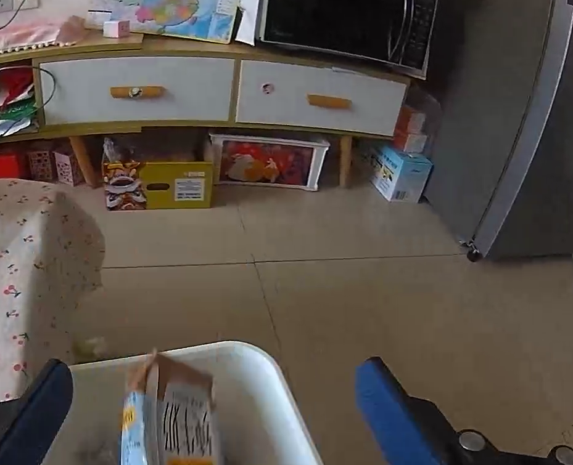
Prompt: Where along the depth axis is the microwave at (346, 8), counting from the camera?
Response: 78 centimeters.

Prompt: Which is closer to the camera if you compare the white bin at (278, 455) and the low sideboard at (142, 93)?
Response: The white bin.

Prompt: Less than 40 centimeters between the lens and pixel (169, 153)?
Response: No.

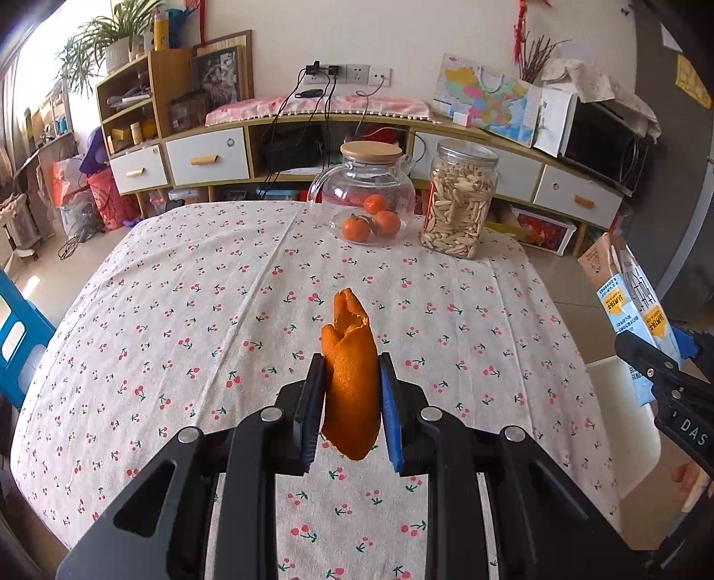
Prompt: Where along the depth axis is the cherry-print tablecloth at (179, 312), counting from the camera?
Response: 27 centimeters.

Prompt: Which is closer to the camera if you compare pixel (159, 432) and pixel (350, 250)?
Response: Pixel (159, 432).

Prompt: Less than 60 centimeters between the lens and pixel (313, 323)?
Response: Yes.

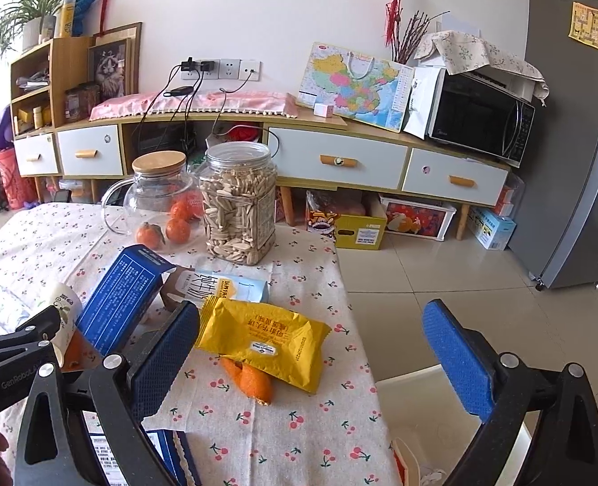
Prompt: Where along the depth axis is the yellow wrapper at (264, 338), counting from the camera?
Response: 25 centimeters.

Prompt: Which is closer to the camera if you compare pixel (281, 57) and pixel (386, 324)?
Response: Pixel (386, 324).

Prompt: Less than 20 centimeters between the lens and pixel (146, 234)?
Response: No.

